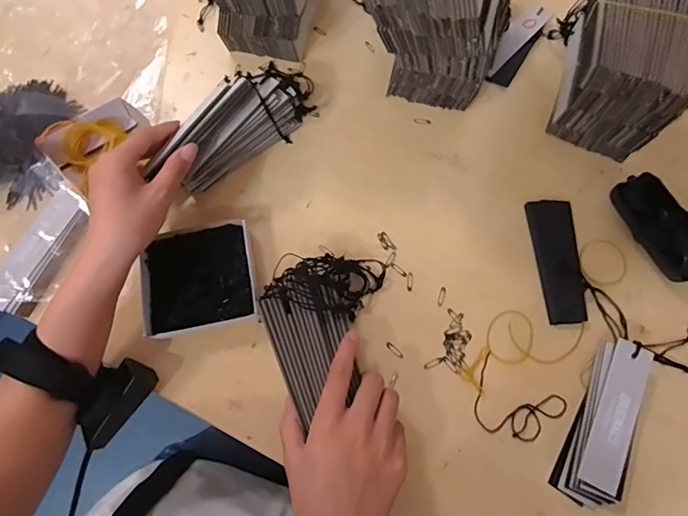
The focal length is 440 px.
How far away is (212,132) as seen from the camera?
15.97 inches

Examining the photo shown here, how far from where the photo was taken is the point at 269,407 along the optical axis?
40.8cm

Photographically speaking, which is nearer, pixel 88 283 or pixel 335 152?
pixel 88 283

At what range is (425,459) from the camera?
400 mm

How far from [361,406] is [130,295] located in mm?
250

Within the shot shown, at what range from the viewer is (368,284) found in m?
0.433

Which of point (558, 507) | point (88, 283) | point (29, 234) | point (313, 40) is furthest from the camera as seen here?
point (313, 40)

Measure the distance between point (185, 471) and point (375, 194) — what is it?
372 millimetres

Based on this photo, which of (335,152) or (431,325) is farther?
(335,152)

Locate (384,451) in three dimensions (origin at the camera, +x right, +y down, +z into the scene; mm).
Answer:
(30, 140, 332)

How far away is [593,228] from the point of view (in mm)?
459

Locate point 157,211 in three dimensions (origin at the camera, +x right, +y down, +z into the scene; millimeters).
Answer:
(-157, -40, 364)

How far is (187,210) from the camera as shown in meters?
0.460

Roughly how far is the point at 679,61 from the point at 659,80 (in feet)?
0.087

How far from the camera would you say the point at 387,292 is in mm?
439

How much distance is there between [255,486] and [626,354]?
0.396 m

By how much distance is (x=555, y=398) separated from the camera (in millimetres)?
411

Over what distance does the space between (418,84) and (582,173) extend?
0.668ft

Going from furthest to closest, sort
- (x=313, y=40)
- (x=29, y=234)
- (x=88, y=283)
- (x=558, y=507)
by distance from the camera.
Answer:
(x=313, y=40) > (x=29, y=234) > (x=558, y=507) > (x=88, y=283)

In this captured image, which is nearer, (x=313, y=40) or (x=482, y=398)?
(x=482, y=398)

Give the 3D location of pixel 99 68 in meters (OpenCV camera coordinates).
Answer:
(-0.283, -0.220, 0.488)

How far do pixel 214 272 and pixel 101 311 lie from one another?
10.4 centimetres

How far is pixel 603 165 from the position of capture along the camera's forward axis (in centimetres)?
48.2
